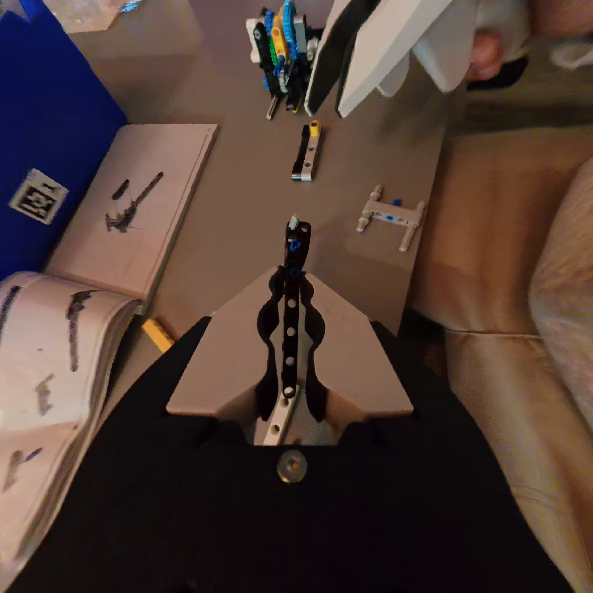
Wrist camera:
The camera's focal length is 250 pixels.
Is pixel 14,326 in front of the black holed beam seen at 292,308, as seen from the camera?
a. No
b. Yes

a.

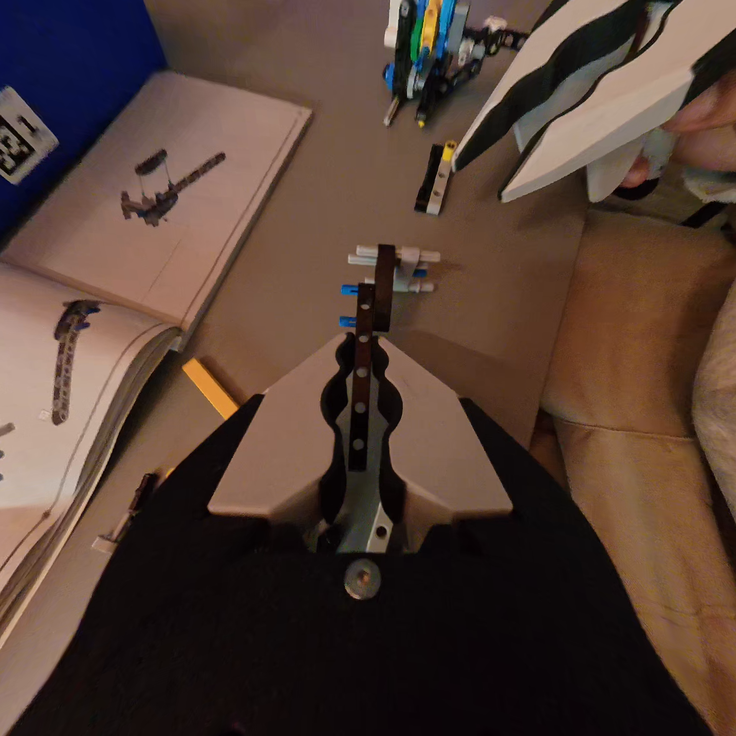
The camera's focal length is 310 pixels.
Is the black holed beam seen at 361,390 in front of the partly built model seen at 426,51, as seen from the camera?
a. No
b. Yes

b.

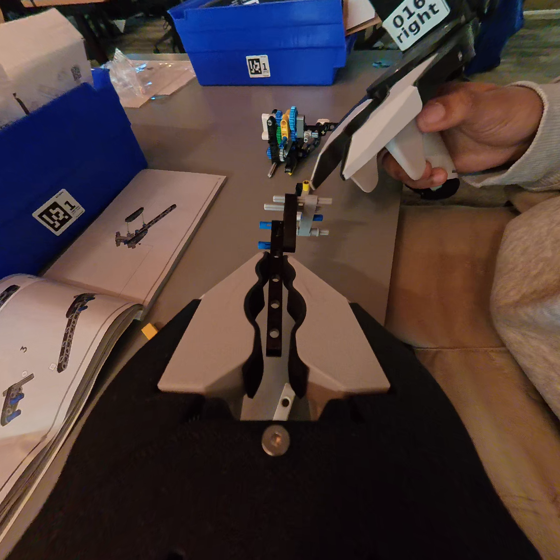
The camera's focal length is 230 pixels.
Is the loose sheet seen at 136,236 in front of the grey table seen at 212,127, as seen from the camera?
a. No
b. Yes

b.

